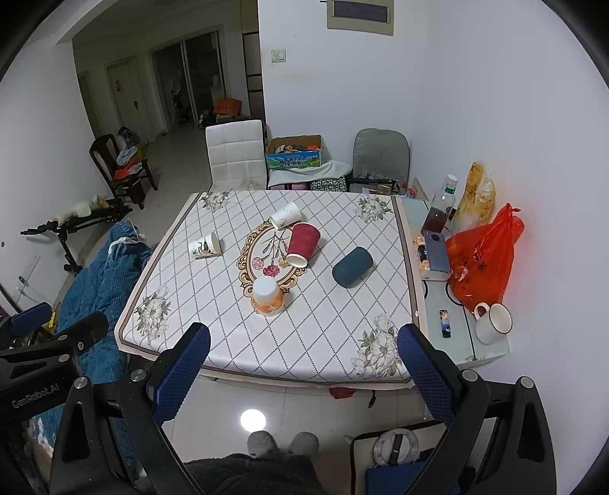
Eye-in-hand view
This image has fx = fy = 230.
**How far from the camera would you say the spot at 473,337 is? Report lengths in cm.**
50.7

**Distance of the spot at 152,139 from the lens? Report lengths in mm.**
3676

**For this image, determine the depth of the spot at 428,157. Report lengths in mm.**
1099

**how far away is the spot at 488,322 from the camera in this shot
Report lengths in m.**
0.453

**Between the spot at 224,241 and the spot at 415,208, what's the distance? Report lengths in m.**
0.749

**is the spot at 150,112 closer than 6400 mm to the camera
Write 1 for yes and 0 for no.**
1

